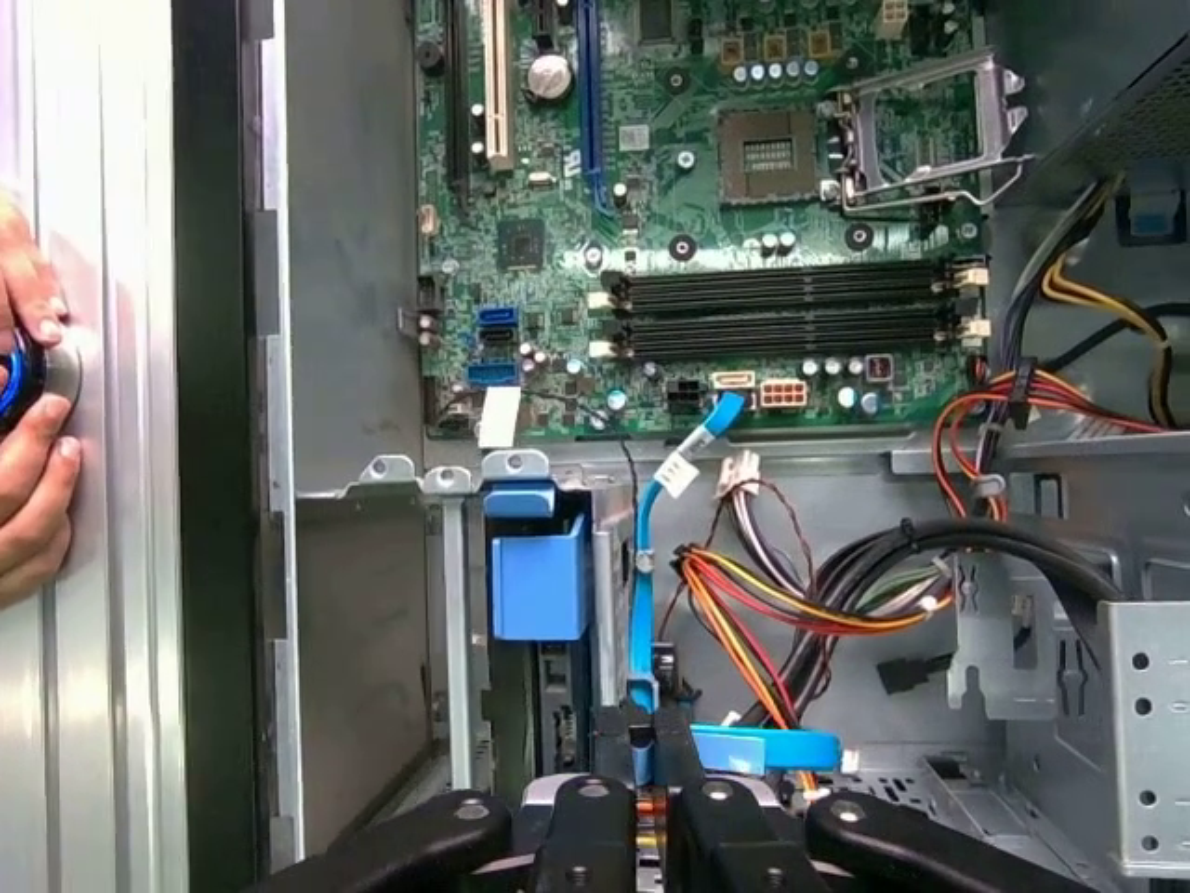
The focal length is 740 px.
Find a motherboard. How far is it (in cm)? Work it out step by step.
Position in the image: (683, 203)
Opposite edges: (419, 219), (982, 219)
Apparent span = 982 - 419 = 563 px
Physical span ≈ 24.1 cm
Depth = focal length · physical span / apparent span = 740 · 24.1 / 563 = 31.7 cm
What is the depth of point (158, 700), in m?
0.370
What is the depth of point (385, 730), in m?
0.282
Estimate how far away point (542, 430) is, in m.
0.327
